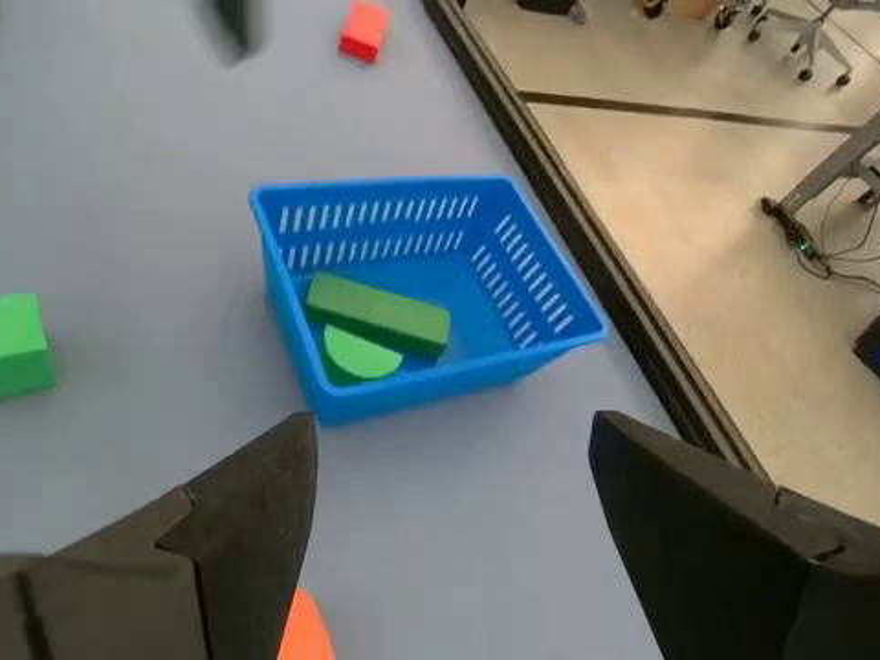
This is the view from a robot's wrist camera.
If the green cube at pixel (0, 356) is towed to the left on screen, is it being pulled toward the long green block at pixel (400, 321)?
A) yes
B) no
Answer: B
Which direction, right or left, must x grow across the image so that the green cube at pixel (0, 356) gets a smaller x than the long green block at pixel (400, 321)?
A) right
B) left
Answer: A
